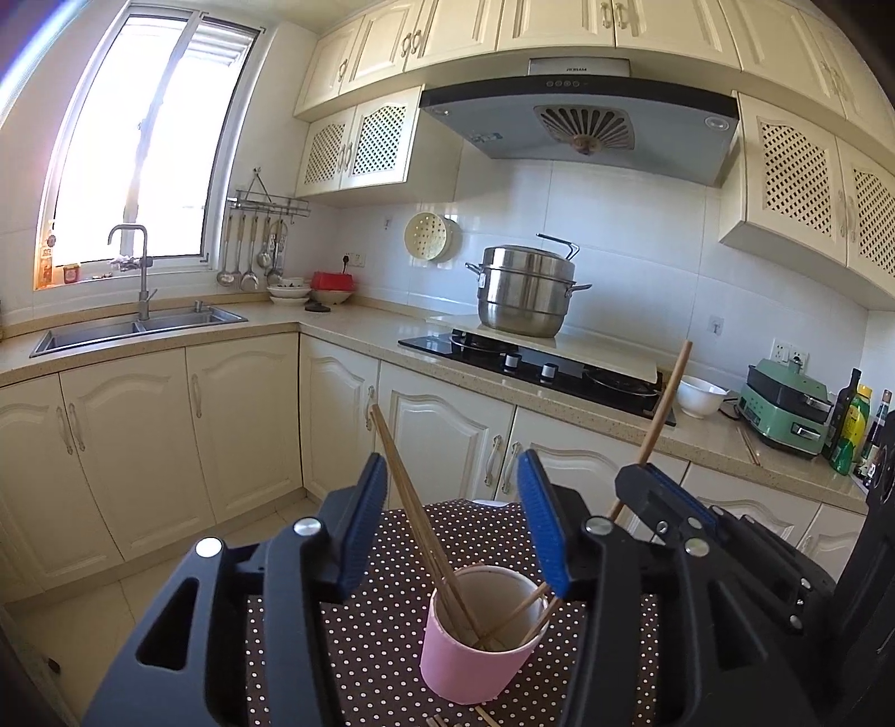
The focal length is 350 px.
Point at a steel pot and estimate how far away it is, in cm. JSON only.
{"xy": [526, 286], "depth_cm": 92.6}
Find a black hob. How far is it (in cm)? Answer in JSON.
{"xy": [629, 395], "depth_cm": 82.5}
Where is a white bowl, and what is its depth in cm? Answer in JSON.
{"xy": [330, 293], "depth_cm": 161.6}
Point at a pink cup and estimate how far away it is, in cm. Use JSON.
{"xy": [498, 591], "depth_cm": 22.4}
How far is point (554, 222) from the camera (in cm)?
118.4
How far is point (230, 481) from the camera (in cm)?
102.1
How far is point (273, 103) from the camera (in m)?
1.143
